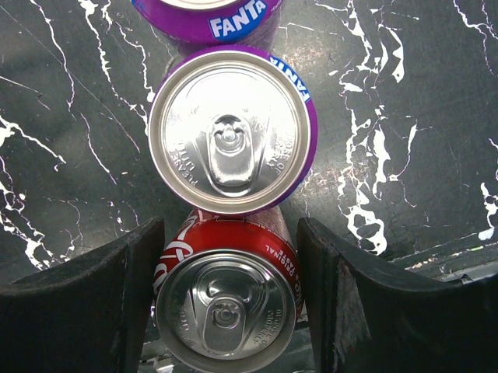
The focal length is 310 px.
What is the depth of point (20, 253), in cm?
23.3
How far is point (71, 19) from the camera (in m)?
0.200
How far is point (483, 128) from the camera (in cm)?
21.4
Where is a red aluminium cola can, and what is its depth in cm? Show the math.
Position in the image: (227, 281)
Edges: (157, 293), (300, 288)
Span in pixels = √((300 - 157)² + (293 - 288)²) = 143 px
True span ≈ 5.6 cm
Depth = focal length × true span / span in pixels = 310 × 5.6 / 143 = 12.1 cm
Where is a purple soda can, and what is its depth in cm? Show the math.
Position in the image: (232, 130)
Edges: (148, 130), (317, 130)
Span in pixels = 317 - 148 = 169 px
True span ≈ 5.8 cm
Depth = focal length × true span / span in pixels = 310 × 5.8 / 169 = 10.6 cm
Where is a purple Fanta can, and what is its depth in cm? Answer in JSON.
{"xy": [196, 25], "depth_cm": 10.3}
